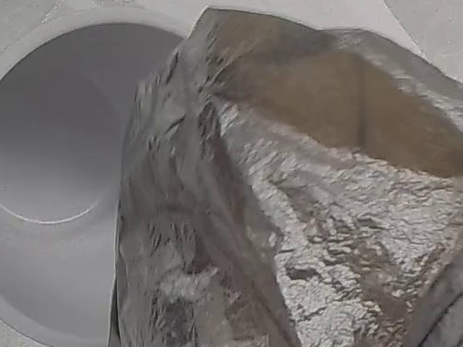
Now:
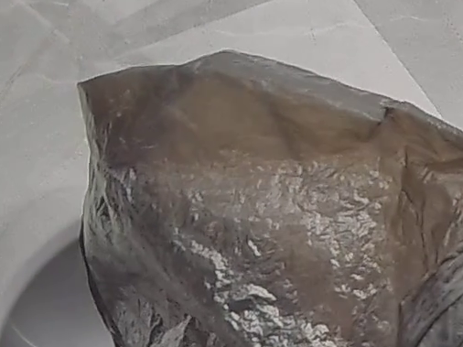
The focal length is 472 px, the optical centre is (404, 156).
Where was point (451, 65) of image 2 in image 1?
out of view
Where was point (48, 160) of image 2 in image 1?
[16, 34]
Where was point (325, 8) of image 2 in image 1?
out of view
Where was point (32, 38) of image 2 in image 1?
out of view
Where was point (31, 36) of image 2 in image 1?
out of view
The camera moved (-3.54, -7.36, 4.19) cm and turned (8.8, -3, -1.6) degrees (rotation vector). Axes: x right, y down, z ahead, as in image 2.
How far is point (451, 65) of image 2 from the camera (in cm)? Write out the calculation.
In image 1: out of view, so can't triangulate
Depth ≈ 84.6 cm
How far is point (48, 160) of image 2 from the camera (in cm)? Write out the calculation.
In image 1: (16, 34)
Lens distortion: too large to triangulate
Depth ≈ 36.9 cm
